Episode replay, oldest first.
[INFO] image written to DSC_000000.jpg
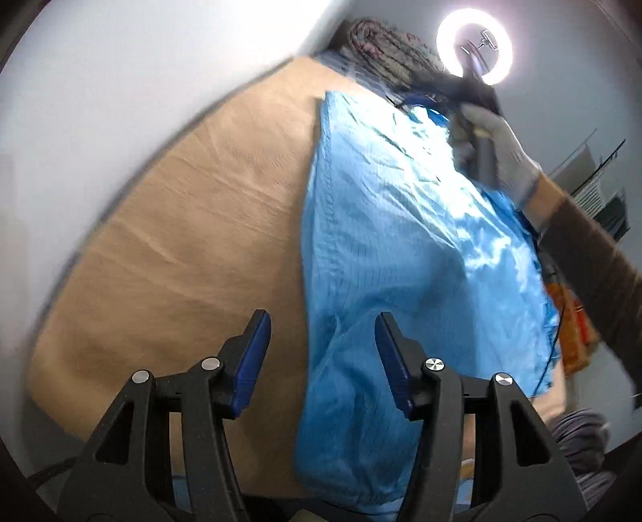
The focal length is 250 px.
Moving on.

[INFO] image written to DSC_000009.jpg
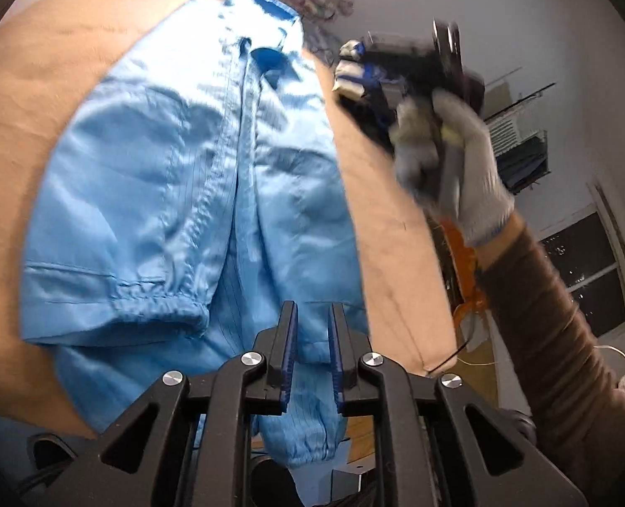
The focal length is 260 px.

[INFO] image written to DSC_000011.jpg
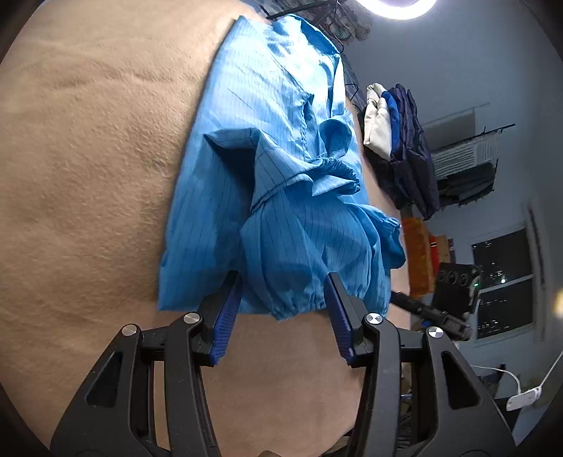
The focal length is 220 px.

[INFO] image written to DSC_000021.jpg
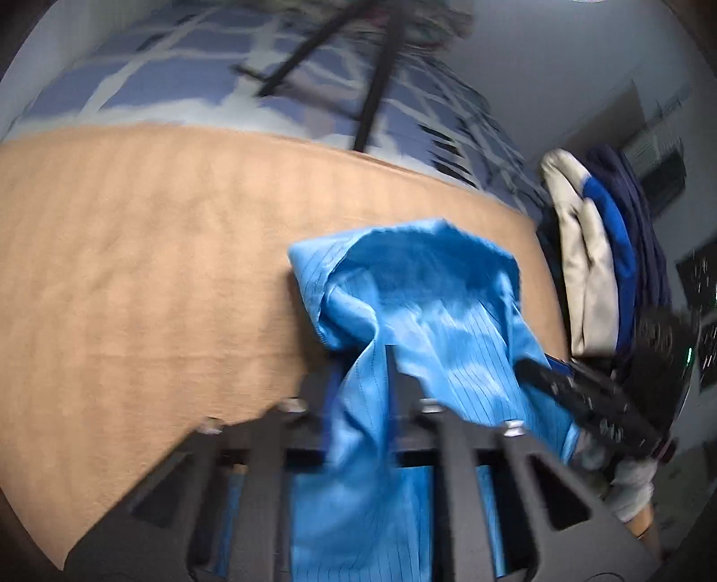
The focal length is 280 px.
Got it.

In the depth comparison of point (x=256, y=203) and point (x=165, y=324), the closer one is point (x=165, y=324).
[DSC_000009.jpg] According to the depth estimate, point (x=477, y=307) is 63.2 inches from the camera.
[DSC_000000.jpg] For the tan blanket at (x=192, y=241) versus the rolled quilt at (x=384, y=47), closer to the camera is the tan blanket.
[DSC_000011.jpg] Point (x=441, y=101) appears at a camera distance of 57.2 inches.
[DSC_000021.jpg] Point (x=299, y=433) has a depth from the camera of 2.7 inches.
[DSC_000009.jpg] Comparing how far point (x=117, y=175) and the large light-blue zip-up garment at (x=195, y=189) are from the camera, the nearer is point (x=117, y=175).
